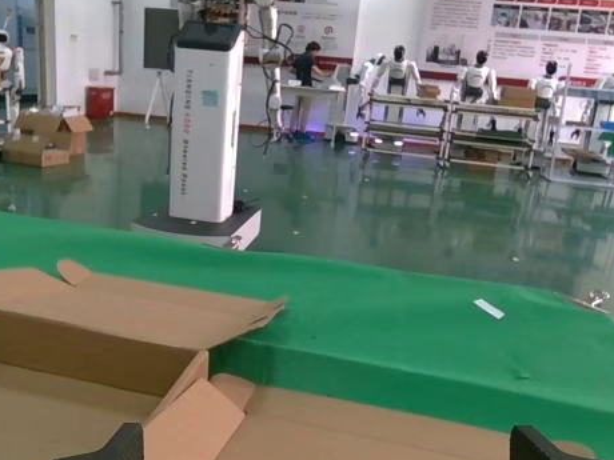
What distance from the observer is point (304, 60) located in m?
6.325

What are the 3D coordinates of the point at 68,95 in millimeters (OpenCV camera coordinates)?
(-2976, -1685, 6365)

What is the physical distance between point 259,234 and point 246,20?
4.338 feet

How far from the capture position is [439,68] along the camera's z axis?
640.2 cm

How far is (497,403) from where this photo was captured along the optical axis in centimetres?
48.7

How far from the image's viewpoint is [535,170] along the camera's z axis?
6.003 metres

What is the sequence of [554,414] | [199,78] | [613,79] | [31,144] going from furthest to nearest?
1. [613,79]
2. [31,144]
3. [199,78]
4. [554,414]

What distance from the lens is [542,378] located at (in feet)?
1.768

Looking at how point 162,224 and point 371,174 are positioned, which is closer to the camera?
point 162,224

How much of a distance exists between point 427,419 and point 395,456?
0.070m

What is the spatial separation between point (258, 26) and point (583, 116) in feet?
15.144

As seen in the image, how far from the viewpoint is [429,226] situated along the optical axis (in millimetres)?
3907

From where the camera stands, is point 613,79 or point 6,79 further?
point 613,79

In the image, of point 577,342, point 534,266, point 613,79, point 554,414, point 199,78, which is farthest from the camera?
point 613,79

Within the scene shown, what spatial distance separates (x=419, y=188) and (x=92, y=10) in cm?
471.0

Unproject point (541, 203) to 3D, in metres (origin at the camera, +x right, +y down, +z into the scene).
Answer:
(2.137, -0.246, 4.839)

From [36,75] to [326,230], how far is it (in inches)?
179.21

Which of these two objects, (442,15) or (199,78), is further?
(442,15)

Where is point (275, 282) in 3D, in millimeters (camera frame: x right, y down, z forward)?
(-44, 72, 726)

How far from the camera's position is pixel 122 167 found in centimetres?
479.0

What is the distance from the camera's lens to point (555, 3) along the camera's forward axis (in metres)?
6.077

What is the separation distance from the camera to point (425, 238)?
11.897 ft

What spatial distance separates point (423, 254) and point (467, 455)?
296.7 centimetres
